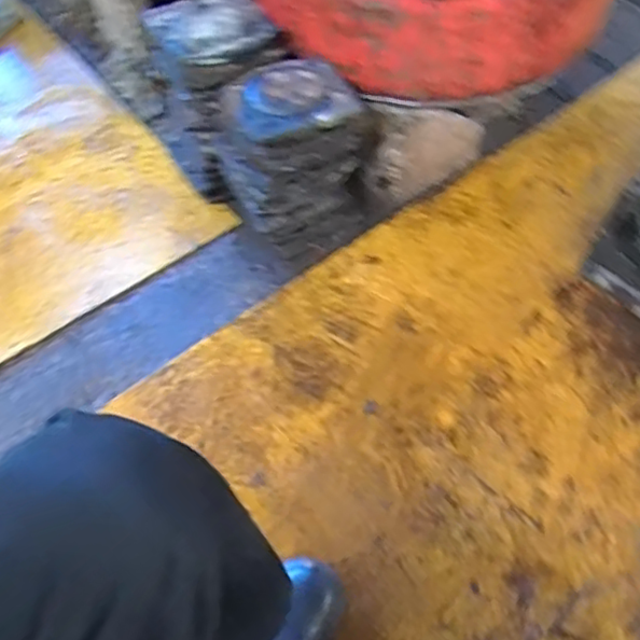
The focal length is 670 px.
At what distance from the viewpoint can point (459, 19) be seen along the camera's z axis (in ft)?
2.705

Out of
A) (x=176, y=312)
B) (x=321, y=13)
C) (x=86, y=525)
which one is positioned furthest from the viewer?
(x=176, y=312)

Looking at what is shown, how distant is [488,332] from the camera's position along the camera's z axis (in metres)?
0.969

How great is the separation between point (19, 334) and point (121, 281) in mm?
161

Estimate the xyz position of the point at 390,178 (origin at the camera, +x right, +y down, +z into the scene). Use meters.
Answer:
(0.110, -0.221, 1.041)

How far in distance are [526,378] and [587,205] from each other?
0.361 meters

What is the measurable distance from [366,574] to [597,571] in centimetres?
27.3

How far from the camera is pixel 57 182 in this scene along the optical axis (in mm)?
1108

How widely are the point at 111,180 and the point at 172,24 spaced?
12.57 inches

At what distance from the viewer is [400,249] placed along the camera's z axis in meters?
1.048

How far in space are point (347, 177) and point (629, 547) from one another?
0.620 meters

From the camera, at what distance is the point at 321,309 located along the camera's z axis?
98.3 cm

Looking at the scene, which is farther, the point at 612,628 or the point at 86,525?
the point at 612,628

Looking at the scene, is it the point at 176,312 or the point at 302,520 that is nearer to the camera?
the point at 302,520

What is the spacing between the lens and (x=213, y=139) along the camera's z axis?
97.7 cm

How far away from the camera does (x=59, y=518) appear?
1.023ft

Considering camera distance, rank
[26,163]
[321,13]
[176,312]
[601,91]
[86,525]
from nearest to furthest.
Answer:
[86,525] < [321,13] < [176,312] < [26,163] < [601,91]

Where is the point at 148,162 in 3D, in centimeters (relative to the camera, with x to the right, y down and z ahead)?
(-29.5, -27.1, 114.7)

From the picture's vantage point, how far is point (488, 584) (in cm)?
77.8

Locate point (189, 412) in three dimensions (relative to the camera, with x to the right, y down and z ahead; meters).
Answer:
(-0.177, 0.125, 0.904)

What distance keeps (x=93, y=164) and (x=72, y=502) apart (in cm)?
93.2

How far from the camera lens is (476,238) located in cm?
106.0

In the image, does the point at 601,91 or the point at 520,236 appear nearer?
the point at 520,236
